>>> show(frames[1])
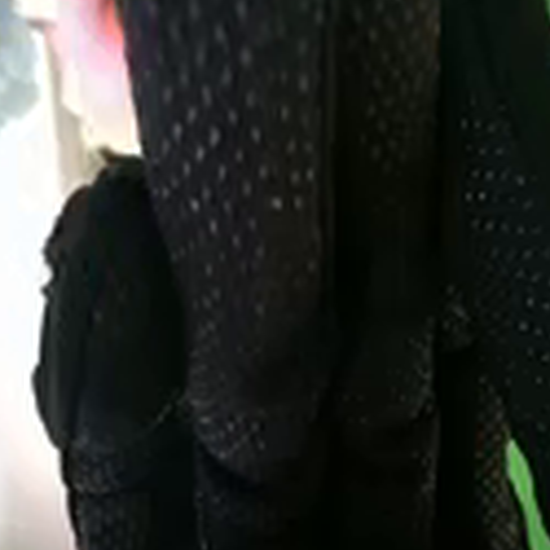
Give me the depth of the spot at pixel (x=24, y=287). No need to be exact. 10 feet
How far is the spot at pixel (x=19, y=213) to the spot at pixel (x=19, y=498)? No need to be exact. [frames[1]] 3 feet
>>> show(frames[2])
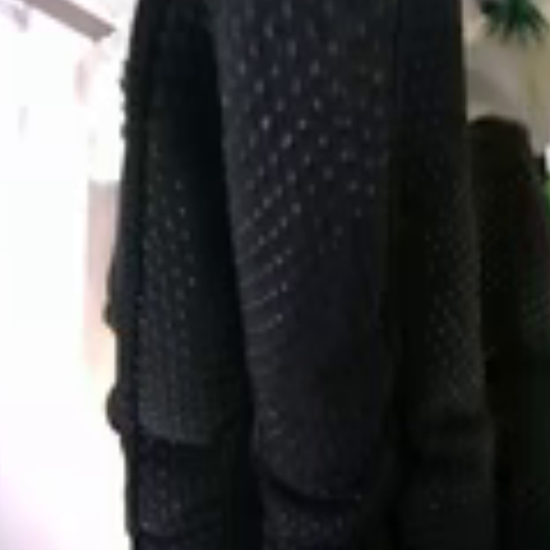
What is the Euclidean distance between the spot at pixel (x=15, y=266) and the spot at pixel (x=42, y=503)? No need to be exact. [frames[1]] 3 feet
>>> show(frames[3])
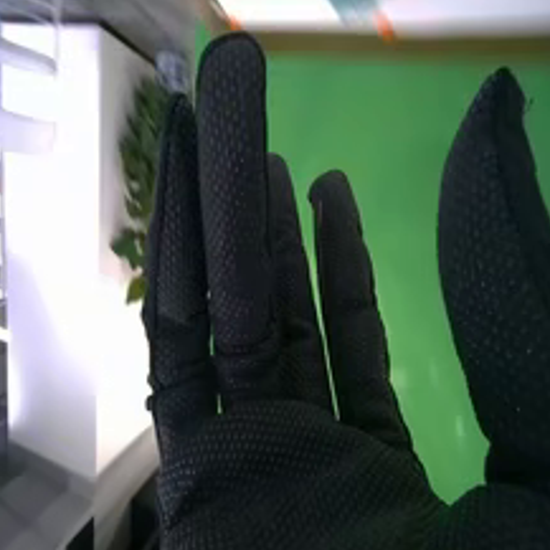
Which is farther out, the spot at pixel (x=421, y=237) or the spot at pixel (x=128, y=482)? The spot at pixel (x=128, y=482)
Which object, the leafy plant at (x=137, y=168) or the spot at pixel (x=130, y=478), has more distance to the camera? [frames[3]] The spot at pixel (x=130, y=478)
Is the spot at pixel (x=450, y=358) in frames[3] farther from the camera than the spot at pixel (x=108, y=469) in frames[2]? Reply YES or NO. NO
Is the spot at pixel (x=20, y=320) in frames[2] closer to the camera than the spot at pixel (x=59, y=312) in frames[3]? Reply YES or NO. NO
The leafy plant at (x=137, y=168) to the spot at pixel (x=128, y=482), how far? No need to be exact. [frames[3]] 6 feet
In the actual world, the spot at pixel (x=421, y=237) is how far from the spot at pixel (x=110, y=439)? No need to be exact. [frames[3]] 10 feet
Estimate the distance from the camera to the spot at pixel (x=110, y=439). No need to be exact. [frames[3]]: 9 feet
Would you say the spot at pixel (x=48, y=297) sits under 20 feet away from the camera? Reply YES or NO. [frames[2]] YES
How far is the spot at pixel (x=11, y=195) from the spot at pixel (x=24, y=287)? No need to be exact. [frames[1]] 1 foot
